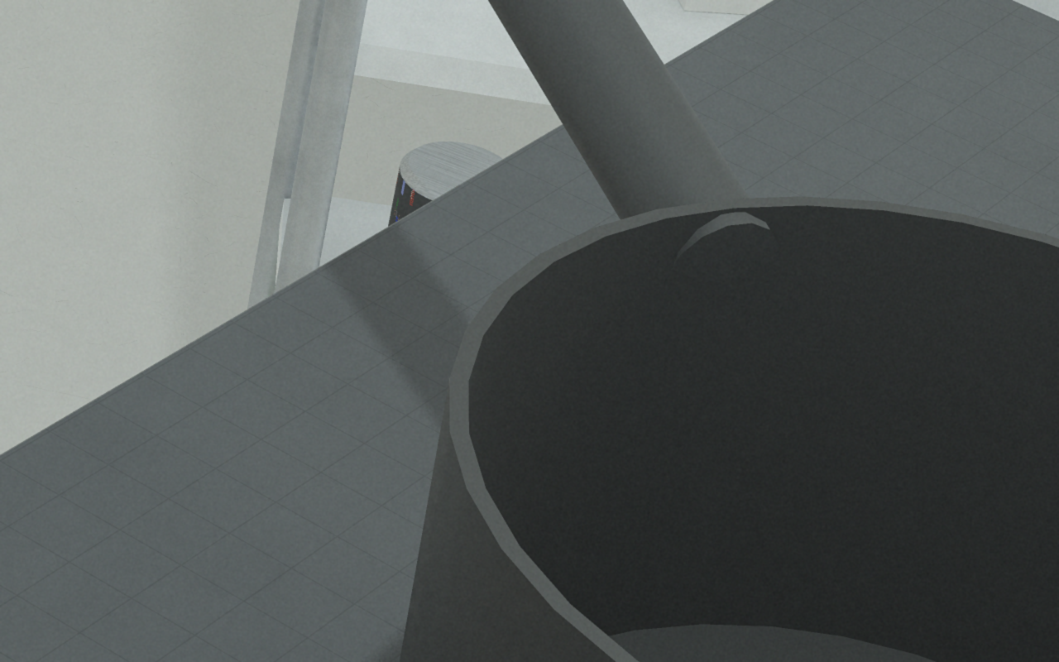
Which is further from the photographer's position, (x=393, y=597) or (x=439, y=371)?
(x=439, y=371)

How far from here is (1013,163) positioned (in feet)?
2.765

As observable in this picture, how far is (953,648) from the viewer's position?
2.147 ft

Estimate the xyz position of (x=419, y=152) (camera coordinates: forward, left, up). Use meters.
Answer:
(1.869, 0.059, 0.096)

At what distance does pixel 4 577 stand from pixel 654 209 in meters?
0.137

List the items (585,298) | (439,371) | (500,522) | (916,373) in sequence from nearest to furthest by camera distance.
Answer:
(500,522) → (585,298) → (916,373) → (439,371)

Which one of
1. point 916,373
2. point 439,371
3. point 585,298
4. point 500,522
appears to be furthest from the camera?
point 439,371

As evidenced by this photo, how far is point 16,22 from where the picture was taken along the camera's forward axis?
271.3 centimetres

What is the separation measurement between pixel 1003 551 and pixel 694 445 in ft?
0.206

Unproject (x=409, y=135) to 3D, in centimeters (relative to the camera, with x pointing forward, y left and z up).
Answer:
(268.0, 9.2, 15.1)

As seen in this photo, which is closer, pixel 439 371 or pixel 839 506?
pixel 839 506

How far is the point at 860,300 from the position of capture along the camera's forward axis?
0.620m

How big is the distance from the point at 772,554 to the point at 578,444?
5.7cm

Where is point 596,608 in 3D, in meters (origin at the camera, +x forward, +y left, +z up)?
(0.638, -0.012, -0.051)

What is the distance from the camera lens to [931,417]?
24.90 inches

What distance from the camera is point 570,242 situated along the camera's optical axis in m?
0.581

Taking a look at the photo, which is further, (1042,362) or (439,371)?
(439,371)

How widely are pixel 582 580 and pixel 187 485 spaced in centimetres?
8.4

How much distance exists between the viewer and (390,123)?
2.689 m

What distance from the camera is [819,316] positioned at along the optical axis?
0.620 m

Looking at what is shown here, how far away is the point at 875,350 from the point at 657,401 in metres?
0.042

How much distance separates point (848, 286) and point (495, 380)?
0.079m

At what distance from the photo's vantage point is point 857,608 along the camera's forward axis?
2.148ft
